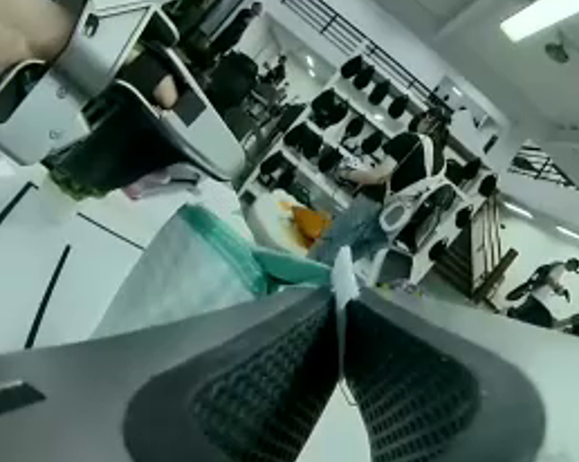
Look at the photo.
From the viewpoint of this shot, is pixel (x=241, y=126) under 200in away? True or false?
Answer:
true
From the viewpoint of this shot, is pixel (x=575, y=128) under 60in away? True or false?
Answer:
false
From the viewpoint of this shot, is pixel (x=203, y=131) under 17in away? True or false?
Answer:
true
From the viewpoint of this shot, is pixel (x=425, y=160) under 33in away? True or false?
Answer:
false
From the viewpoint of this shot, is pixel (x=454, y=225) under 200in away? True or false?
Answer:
true
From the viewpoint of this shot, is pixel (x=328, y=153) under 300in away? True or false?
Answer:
true
